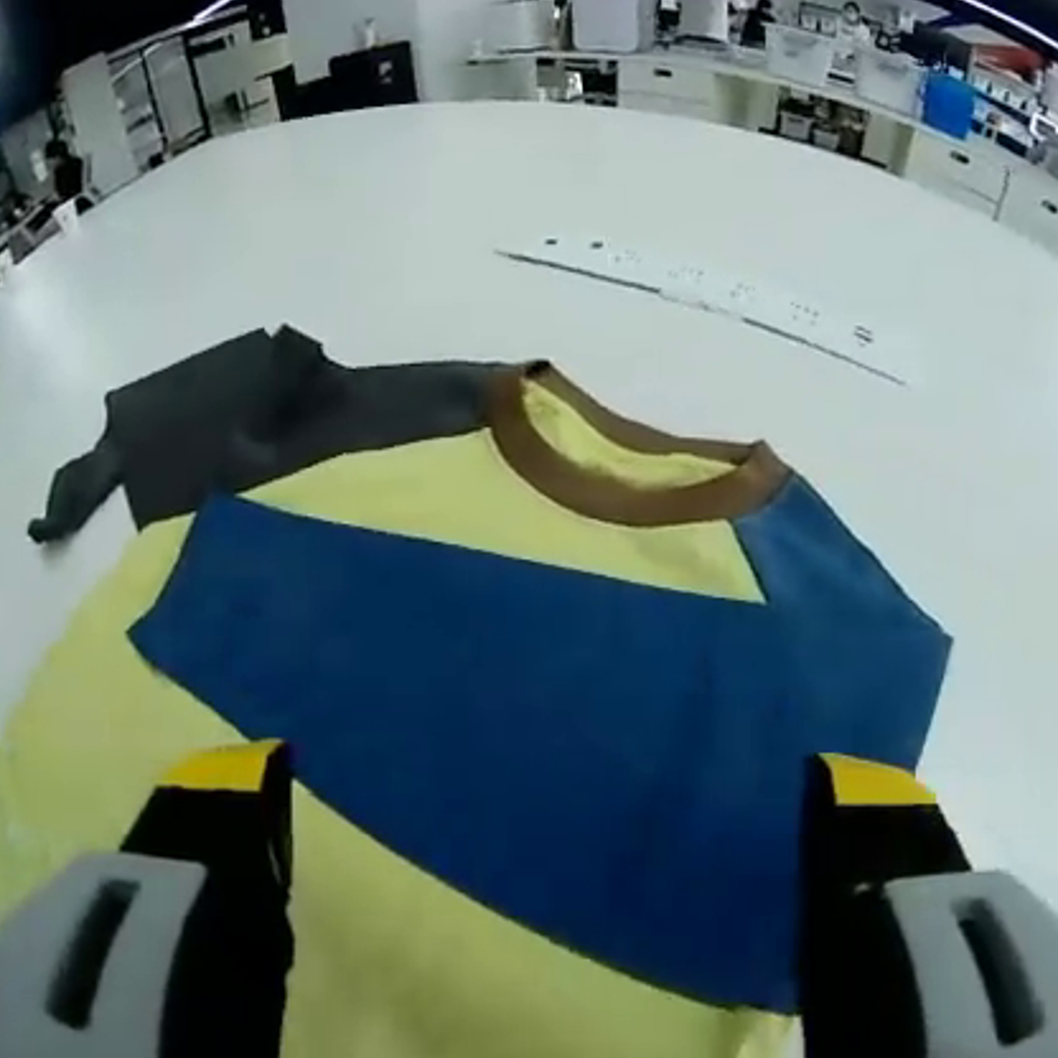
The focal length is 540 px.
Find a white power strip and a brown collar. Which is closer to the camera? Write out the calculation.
White power strip: pixel (703, 288), depth ~ 31.9 cm
Brown collar: pixel (754, 479), depth ~ 21.4 cm
Depths: 21.4 < 31.9
Closer to the camera: brown collar
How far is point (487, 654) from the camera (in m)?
0.18
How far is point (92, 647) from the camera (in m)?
0.18
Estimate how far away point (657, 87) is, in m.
1.59
